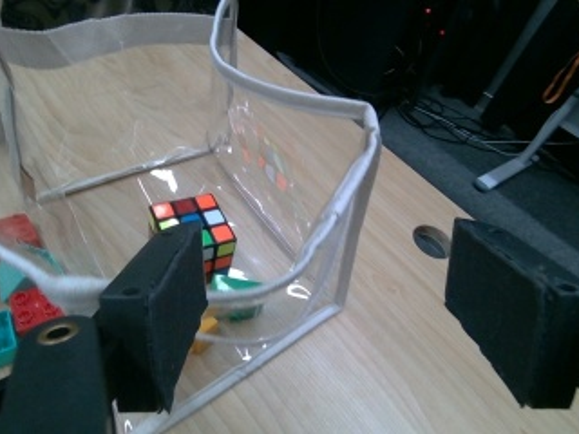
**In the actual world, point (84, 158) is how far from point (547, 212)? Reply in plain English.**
Taking depth into account, point (84, 158) and point (547, 212) are 179.9 cm apart.

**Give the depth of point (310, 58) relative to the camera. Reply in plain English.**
The distance from the camera to point (310, 58) is 179.9 cm.

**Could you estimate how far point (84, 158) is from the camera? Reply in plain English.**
Seen from the camera, point (84, 158) lies at a depth of 42.0 cm.

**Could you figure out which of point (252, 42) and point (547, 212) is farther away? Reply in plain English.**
Of point (252, 42) and point (547, 212), the one sitting further away is point (547, 212).

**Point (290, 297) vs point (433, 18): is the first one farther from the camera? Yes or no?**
No

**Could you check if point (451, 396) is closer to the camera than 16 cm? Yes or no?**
No

